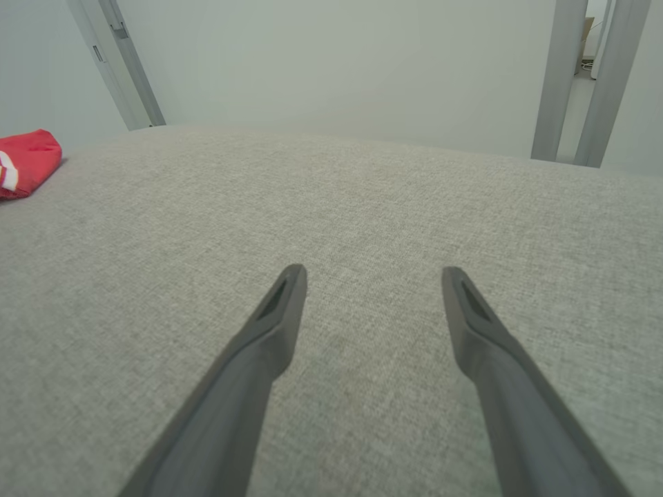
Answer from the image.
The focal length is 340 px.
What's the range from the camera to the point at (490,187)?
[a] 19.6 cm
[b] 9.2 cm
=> a
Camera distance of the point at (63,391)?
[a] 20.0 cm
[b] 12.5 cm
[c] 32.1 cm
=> b
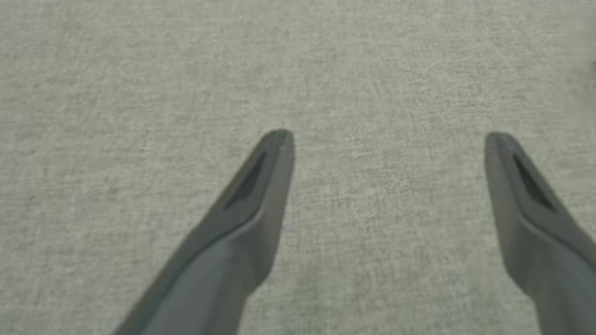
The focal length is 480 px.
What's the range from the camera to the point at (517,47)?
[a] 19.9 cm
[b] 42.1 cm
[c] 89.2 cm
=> a
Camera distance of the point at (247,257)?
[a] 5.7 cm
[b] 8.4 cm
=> b
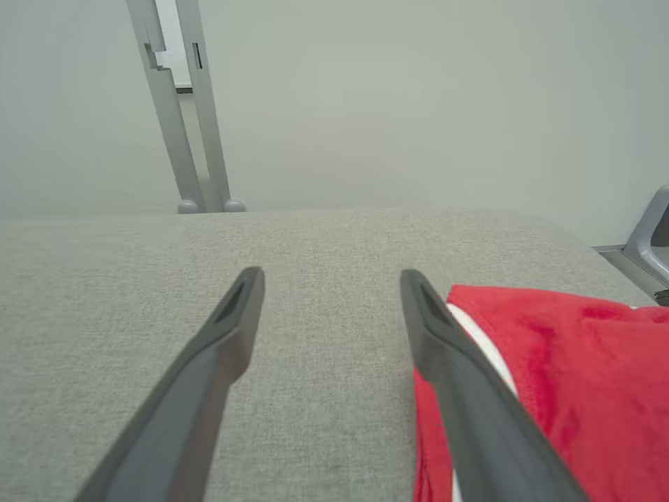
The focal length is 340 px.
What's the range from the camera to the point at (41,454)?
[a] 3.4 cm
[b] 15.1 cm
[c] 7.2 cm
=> b
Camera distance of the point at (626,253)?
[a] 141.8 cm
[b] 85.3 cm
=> b
